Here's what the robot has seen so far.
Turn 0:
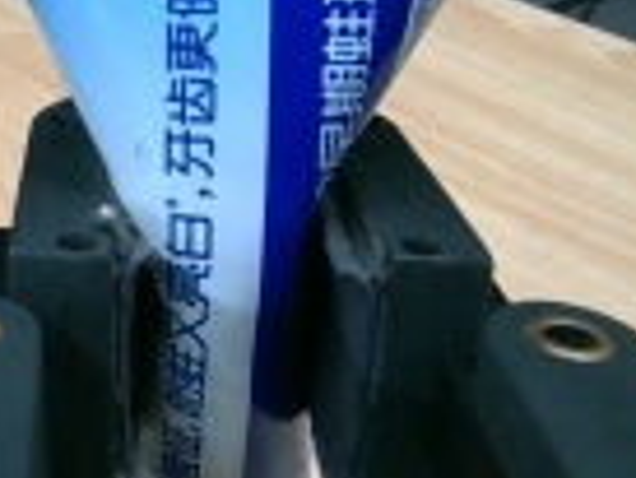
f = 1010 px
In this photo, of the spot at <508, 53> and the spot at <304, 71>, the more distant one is the spot at <508, 53>.
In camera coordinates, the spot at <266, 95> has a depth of 7.7 cm.
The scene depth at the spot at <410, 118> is 47.6 cm.
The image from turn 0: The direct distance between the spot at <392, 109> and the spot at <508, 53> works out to 6.7 cm.
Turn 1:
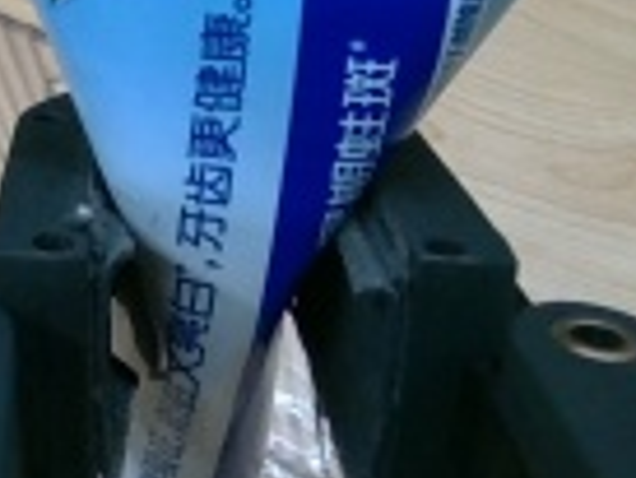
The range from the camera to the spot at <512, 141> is 28.0 cm.
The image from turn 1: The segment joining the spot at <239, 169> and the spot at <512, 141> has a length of 21.0 cm.
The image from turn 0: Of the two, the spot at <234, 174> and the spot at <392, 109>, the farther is the spot at <392, 109>.
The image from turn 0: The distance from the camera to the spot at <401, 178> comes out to 8.9 cm.
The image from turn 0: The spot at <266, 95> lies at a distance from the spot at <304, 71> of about 0.3 cm.
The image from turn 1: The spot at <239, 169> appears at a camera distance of 8.0 cm.
